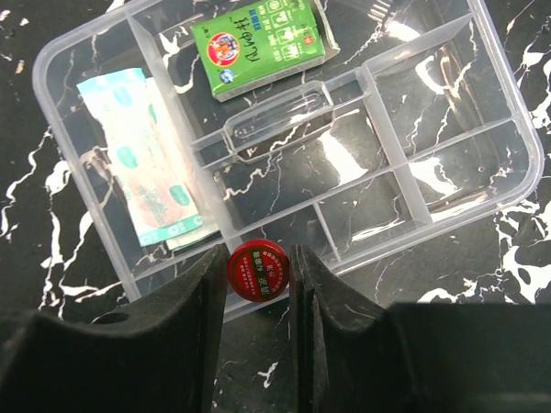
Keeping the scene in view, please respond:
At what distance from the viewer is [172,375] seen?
60 millimetres

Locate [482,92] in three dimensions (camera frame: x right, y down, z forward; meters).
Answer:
(0.106, -0.058, 0.182)

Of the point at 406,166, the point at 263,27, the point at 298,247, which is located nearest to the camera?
the point at 298,247

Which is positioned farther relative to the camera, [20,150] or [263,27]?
[20,150]

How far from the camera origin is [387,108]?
186 millimetres

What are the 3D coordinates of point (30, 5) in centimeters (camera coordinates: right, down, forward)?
(-13.2, -10.9, 19.6)

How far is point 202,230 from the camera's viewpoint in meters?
0.188

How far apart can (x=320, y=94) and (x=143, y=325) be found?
0.152 meters

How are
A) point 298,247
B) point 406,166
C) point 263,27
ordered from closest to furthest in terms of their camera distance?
point 298,247 < point 263,27 < point 406,166

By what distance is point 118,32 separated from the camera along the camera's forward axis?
0.634 feet

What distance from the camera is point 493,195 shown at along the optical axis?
185mm

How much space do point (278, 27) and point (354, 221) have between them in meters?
0.101

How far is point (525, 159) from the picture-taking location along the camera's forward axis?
183 millimetres

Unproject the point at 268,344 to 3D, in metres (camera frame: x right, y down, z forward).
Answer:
(-0.004, 0.076, 0.198)

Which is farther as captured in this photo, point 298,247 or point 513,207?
point 513,207

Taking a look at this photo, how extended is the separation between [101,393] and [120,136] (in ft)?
0.510

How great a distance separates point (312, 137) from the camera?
7.45 inches

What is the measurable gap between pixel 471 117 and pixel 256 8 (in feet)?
0.391

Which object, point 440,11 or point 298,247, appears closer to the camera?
point 298,247

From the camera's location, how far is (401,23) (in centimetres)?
18.3

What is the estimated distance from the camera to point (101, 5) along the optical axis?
0.193 metres

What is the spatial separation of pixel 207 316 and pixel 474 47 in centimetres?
18.4

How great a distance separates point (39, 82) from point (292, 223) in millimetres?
139
